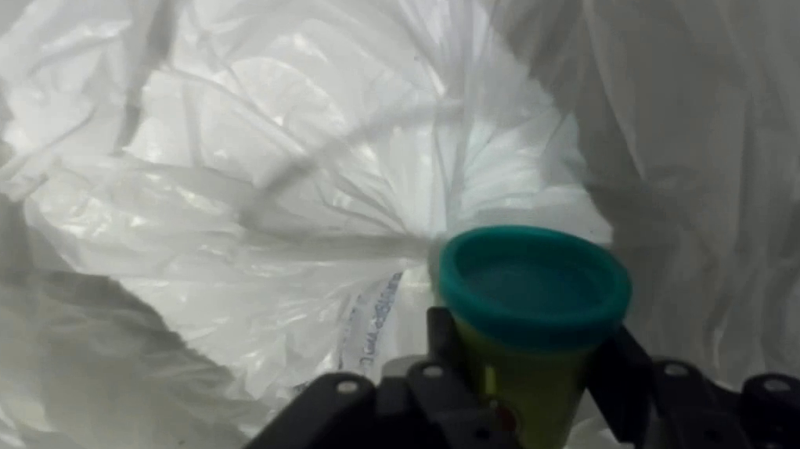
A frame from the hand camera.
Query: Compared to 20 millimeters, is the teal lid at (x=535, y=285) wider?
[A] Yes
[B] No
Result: A
